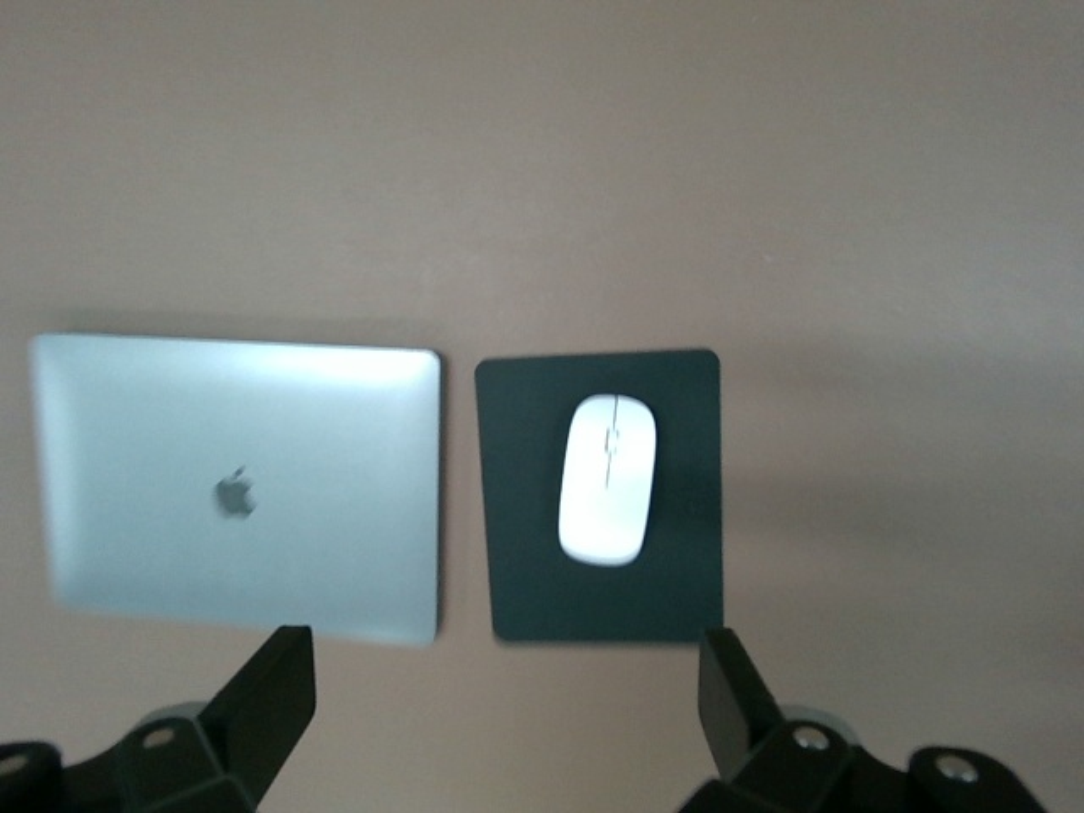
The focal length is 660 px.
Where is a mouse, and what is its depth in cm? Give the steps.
Pixel: (607, 475)
Endpoints: (596, 565), (618, 395)
Size in the image = sqrt((618 - 596)^2 + (565 - 395)^2) = 171 px
Real size ≈ 11.7 cm
Depth = focal length * real size / size in the image = 660 * 11.7 / 171 = 45.2 cm
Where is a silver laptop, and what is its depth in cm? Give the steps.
Pixel: (249, 483)
Endpoints: (228, 622), (241, 343)
Size in the image = sqrt((241 - 228)^2 + (622 - 343)^2) = 279 px
Real size ≈ 21.0 cm
Depth = focal length * real size / size in the image = 660 * 21.0 / 279 = 49.7 cm
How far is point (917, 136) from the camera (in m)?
0.398
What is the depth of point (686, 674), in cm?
46.6
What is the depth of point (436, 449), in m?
0.448
